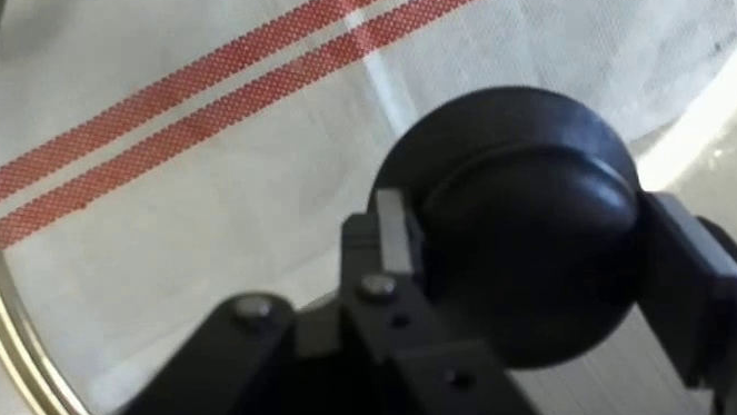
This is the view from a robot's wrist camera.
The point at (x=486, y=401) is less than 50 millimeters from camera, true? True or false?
False.
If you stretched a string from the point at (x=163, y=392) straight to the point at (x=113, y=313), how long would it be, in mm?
Close to 198 millimeters.
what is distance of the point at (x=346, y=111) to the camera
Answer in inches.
I'd say 10.8 inches.
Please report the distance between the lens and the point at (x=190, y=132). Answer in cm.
Looks like 27.2 centimeters.
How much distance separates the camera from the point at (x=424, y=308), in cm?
I'd say 12.1 centimeters.
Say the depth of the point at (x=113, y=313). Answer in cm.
That's 28.8 centimeters.
